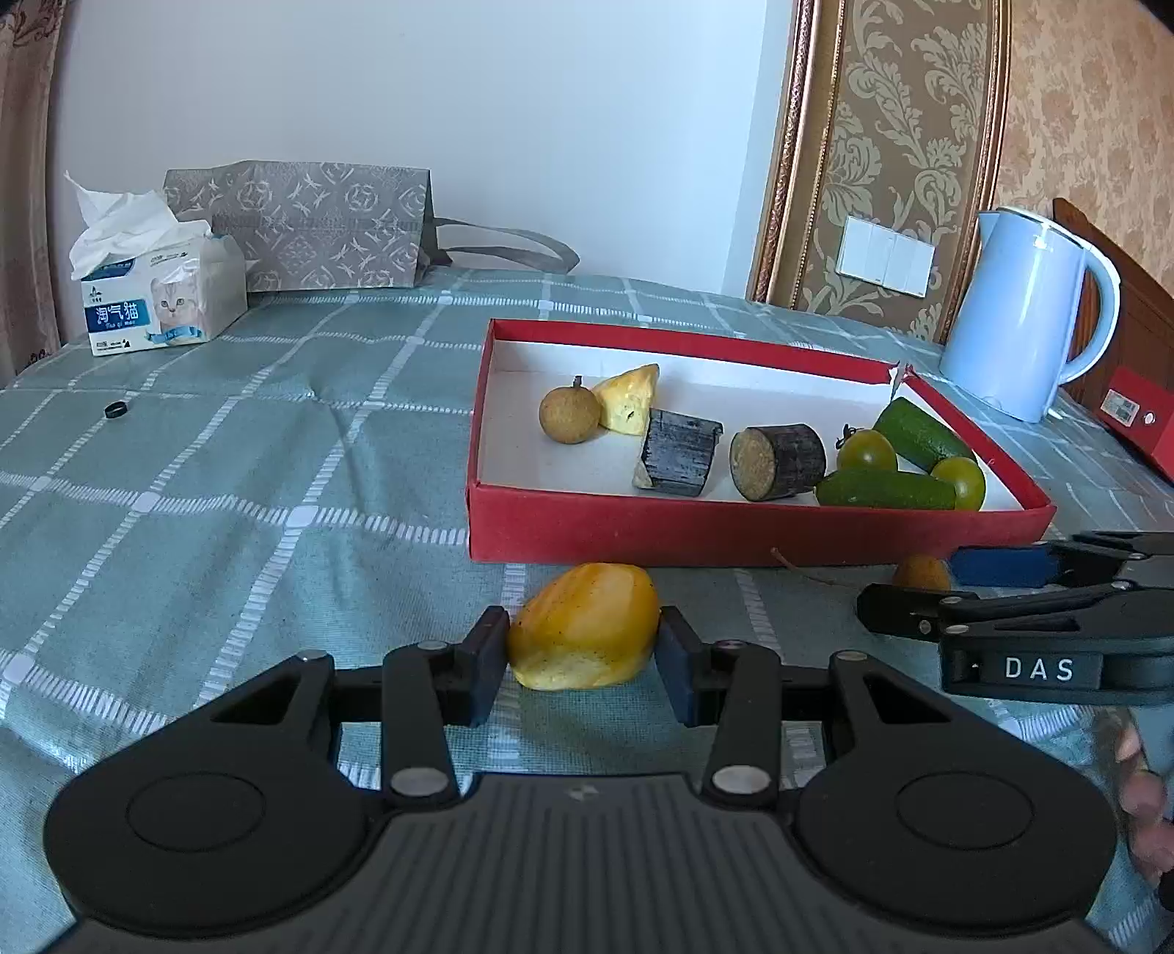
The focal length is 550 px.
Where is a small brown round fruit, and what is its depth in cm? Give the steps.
Location: (569, 412)
Opposite edges: (543, 429), (596, 399)
Size in the image = sqrt((596 - 543)**2 + (429 - 399)**2) = 61 px
Real size ~ 3.0 cm
Depth = focal length * real size / size in the image = 550 * 3.0 / 61 = 27.0 cm
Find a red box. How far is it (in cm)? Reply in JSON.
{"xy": [544, 501], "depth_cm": 18.1}
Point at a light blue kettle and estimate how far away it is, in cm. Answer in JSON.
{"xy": [1009, 343], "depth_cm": 45.7}
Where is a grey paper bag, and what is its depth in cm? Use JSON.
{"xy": [312, 223], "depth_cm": 42.7}
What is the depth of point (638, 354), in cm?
34.8
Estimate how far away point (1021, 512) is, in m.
0.22
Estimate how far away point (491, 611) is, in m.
0.14
